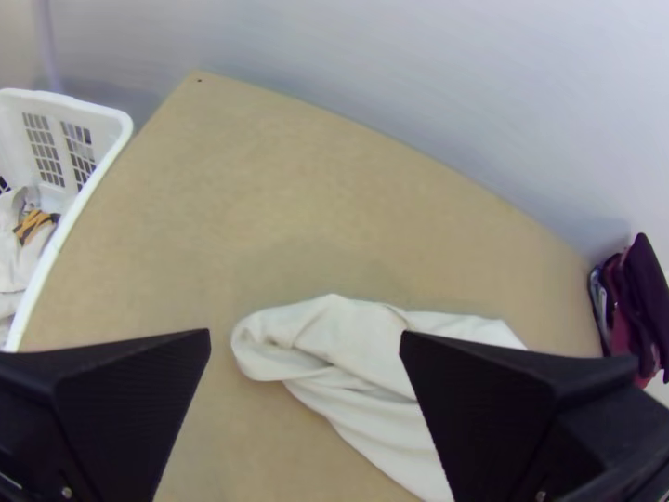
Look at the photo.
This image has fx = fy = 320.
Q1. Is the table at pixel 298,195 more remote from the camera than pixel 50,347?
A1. yes

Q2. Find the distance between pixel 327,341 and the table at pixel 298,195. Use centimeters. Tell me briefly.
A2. Estimated: 19.4 centimetres.

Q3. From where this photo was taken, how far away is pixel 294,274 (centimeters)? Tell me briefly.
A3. Its depth is about 34.4 centimetres.

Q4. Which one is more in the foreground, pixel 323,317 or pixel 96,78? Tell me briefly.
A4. The nearer one is pixel 323,317.

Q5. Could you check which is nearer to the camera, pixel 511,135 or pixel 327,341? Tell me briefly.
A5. Pixel 327,341 sits closer.

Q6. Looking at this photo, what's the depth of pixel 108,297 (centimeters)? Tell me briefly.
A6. About 26.1 centimetres from the camera.

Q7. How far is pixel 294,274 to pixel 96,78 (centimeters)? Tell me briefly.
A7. Roughly 64.4 centimetres in a straight line.

